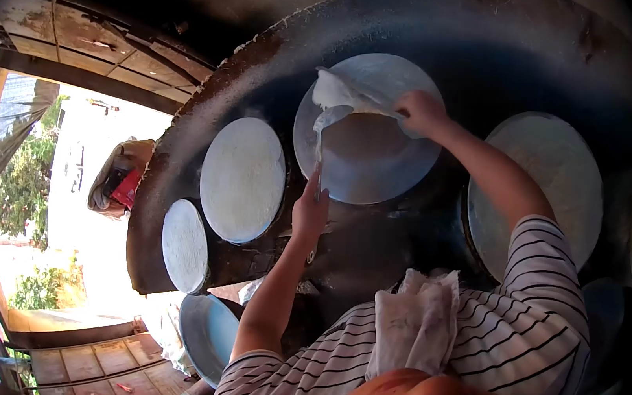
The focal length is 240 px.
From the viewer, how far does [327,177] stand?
55.1 centimetres

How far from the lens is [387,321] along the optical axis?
21.4 centimetres

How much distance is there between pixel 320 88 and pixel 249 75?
0.268 m

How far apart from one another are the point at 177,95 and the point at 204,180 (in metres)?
1.131

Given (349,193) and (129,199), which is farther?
(129,199)

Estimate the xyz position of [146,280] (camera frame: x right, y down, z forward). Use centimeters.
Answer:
(-93.8, 47.1, 104.5)

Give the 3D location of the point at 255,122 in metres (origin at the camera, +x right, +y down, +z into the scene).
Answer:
(-0.174, -0.215, 0.661)

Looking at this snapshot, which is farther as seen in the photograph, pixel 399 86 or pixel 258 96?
pixel 258 96

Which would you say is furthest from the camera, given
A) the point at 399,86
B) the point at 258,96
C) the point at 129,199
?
the point at 129,199

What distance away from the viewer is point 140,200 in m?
0.882

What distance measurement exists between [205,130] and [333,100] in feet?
1.909

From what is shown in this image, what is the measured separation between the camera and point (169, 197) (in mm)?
1055

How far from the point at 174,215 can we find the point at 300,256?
718 mm

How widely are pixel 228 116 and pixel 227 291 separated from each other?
5.311 ft

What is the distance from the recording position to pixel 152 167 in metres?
0.819

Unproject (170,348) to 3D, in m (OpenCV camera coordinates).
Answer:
(-1.634, 1.717, 1.962)

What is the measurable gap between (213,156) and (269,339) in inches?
24.01

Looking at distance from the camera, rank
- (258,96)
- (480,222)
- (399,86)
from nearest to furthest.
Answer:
(480,222) → (399,86) → (258,96)

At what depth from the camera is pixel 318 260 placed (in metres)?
1.436

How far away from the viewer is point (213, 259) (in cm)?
77.0

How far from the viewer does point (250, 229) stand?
646mm

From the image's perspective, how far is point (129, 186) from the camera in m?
1.497
